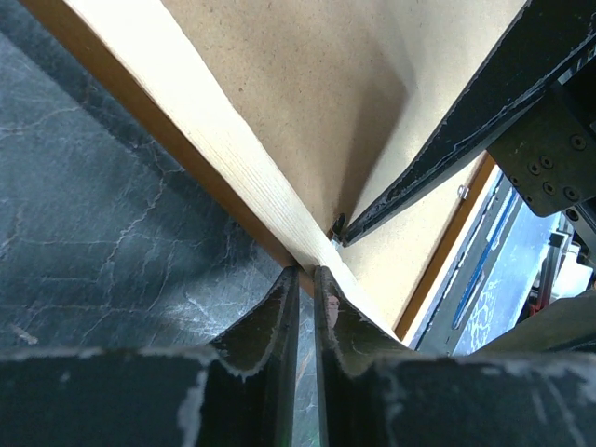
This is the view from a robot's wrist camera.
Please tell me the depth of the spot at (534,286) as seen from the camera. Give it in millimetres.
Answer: 1017
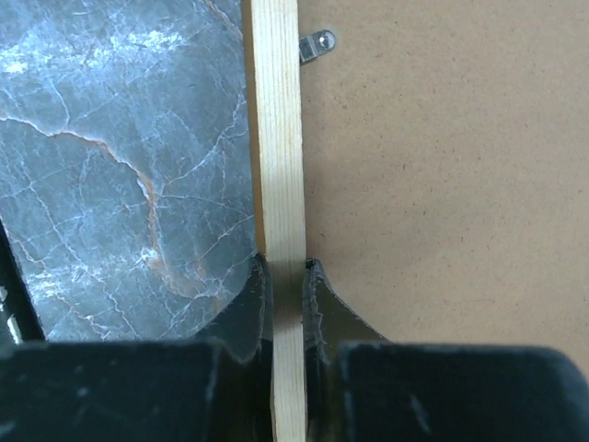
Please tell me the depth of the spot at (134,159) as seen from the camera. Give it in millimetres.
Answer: 140
